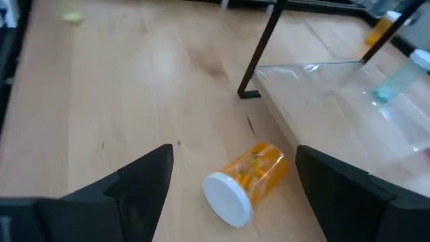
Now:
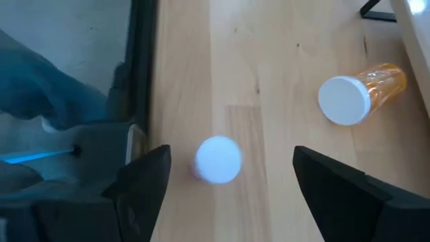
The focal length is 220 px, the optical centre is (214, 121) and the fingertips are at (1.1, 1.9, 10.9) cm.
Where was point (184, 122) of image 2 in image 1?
out of view
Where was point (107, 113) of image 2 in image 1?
out of view
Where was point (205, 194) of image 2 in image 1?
out of view
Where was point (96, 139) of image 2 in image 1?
out of view
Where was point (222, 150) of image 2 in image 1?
out of view
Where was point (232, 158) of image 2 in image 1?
out of view
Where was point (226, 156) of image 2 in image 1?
out of view
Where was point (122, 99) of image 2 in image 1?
out of view
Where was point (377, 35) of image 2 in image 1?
[260, 111]
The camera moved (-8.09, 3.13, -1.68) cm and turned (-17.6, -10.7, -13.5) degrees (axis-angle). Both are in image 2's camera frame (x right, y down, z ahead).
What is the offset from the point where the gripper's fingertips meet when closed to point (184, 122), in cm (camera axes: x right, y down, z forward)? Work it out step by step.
Match in image 1: out of view, so can't triangulate
Depth ≈ 19.1 cm
Right of the camera = (x - centre x) * depth / focal length = (184 - 214) * 19.1 / 220 = -2.6 cm
Down from the camera = (y - centre y) * depth / focal length = (122 - 121) * 19.1 / 220 = 0.1 cm
From the fingertips = (right, down, depth) - fingertips = (-2.6, 0.1, 19.1) - (1.1, 1.9, 10.9) = (-3.7, -1.8, 8.2) cm
Is that point where the fingertips would close? no
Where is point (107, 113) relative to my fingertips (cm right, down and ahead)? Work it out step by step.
Match in image 1: out of view, so can't triangulate
Depth ≈ 14.0 cm
Right of the camera = (x - centre x) * depth / focal length = (107 - 214) * 14.0 / 220 = -6.8 cm
Down from the camera = (y - centre y) * depth / focal length = (113 - 121) * 14.0 / 220 = -0.5 cm
From the fingertips = (right, down, depth) - fingertips = (-6.8, -0.5, 14.0) - (1.1, 1.9, 10.9) = (-7.9, -2.4, 3.1) cm
Is that point where the fingertips would close? no
